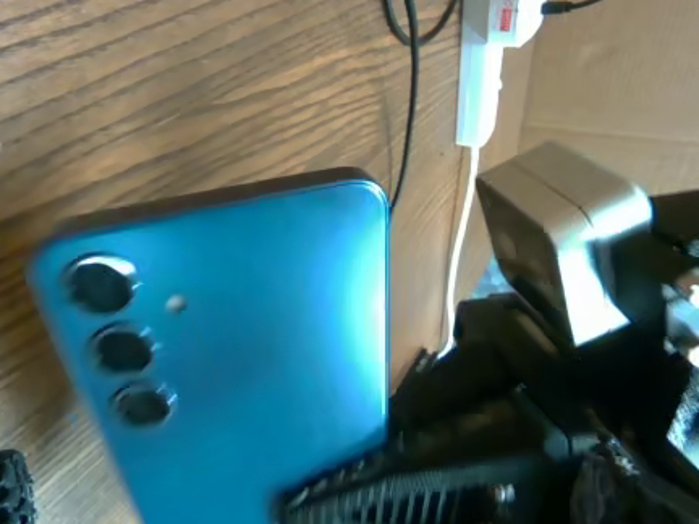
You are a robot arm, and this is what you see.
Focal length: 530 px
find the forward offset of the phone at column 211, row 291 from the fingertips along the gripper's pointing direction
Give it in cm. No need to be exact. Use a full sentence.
The forward distance from the fingertips along the gripper's pointing direction to the phone at column 211, row 291 is 3 centimeters.

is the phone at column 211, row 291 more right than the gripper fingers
nope

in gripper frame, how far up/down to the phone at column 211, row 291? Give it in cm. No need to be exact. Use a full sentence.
The up/down move of the end effector in its own frame that lines it up with the phone at column 211, row 291 is 2 centimeters up.

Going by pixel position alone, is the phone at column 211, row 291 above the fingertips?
Yep.

